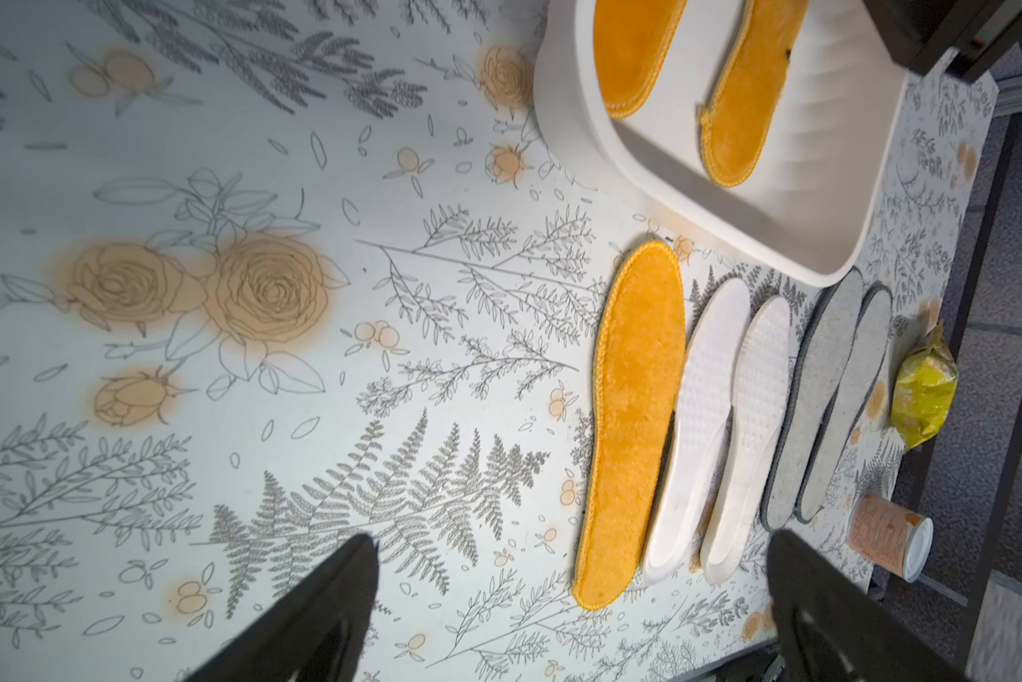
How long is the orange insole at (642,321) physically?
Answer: around 238mm
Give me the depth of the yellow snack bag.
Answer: around 468mm
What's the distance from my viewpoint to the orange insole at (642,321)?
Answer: around 264mm
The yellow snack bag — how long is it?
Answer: around 157mm
